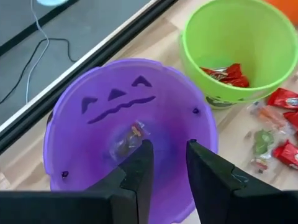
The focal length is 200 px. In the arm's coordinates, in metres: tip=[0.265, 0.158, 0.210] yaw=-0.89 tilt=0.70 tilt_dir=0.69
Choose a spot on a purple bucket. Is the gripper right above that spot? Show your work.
Purple bucket: pixel (76, 118)
Spot straight below the gripper: (160, 173)
Gap right in the image ≈ -0.107 m
Gap up in the image ≈ 0.061 m
Image right, in the arm's axes = (cos(yaw), sin(yaw)) = (cos(-0.89), sin(-0.89)) = (0.629, -0.777)
Image up, in the arm's axes = (-sin(yaw), cos(yaw)) = (0.777, 0.629)
Move = gap right × image right + gap up × image up = -0.107 × (0.629, -0.777) + 0.061 × (0.777, 0.629) = (-0.020, 0.122) m
Target = tip + move = (0.265, 0.158) + (-0.020, 0.122) = (0.245, 0.280) m
Length of the move = √((-0.020)² + 0.122²) = 0.124 m
Lined up (within 0.02 m)? 0.124 ≥ 0.02, so no
